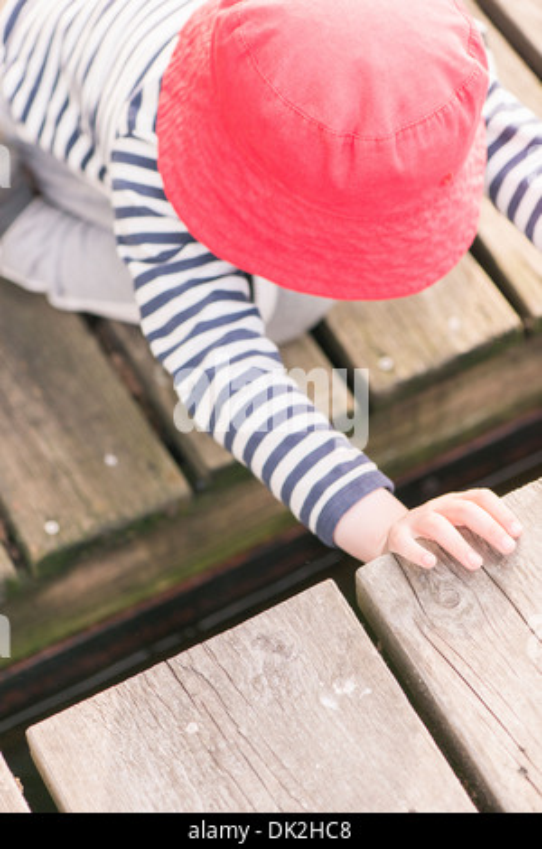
**Question:** Quick one: depth of the wooden plank at (252, 727), in centimetres? Round it. Leave out the unit.
**Answer:** 77

